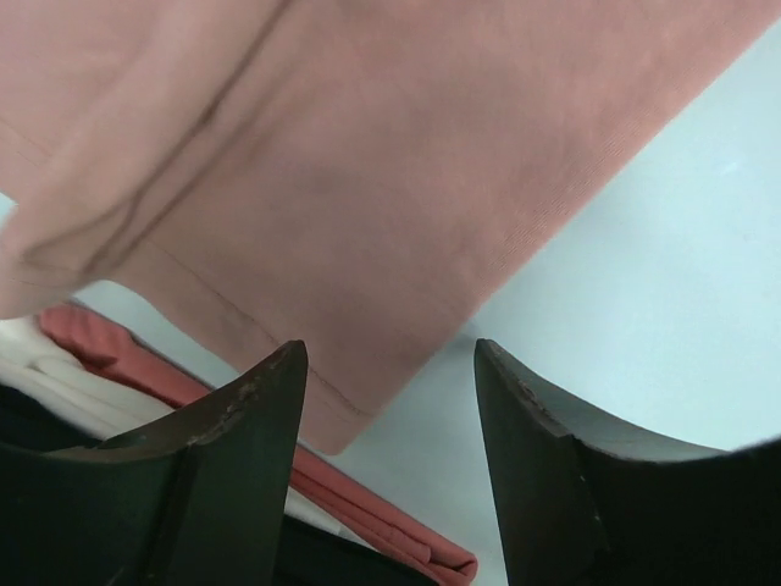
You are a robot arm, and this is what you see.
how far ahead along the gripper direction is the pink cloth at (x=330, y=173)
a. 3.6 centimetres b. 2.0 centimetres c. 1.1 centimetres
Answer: a.
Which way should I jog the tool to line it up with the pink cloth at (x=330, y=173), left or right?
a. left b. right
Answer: a.
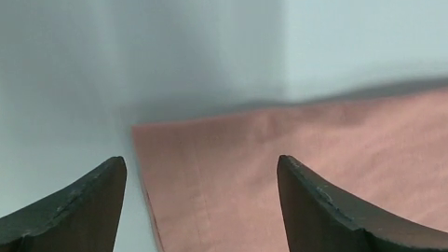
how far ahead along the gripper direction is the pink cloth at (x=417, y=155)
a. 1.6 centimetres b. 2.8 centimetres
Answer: a.
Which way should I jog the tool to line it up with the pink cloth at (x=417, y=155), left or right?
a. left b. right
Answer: b.
